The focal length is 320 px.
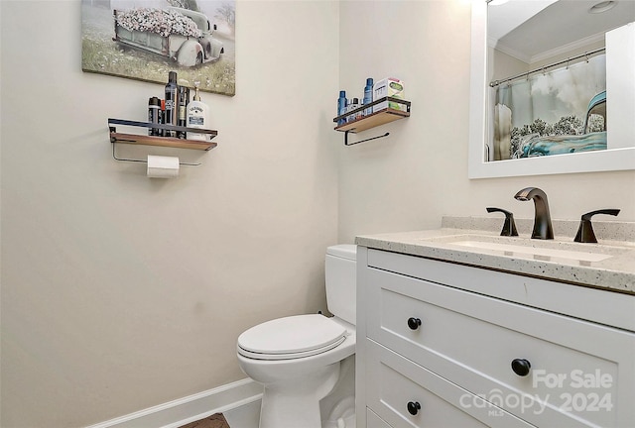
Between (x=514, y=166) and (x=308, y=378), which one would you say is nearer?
(x=514, y=166)

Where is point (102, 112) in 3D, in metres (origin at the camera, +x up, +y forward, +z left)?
(0.45, 1.42, 0.95)

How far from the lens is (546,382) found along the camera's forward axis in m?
0.63

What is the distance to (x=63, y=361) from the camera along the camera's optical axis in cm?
137

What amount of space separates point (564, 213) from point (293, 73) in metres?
1.52

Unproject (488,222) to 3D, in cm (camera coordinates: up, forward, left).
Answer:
(-3, 121, -65)

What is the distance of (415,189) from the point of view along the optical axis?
5.02 ft

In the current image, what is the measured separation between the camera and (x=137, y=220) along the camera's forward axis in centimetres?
150

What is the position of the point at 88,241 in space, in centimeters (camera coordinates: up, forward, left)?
(-12, 141, 100)

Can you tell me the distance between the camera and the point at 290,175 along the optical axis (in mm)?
1906

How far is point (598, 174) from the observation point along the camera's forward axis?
3.16ft

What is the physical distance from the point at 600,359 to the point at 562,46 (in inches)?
39.3

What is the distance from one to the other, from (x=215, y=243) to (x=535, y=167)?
56.8 inches

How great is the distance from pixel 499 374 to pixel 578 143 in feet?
2.54

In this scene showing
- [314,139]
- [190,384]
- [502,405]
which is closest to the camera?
[502,405]

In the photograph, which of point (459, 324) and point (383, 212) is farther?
point (383, 212)

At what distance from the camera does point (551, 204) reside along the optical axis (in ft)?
3.48

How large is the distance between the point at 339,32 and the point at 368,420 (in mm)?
2100

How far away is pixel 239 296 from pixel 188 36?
136 cm

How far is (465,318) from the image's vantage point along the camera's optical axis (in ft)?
2.52

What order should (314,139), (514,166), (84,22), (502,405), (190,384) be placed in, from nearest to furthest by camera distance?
(502,405) < (514,166) < (84,22) < (190,384) < (314,139)

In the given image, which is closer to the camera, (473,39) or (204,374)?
(473,39)

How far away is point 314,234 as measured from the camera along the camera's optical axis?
200cm
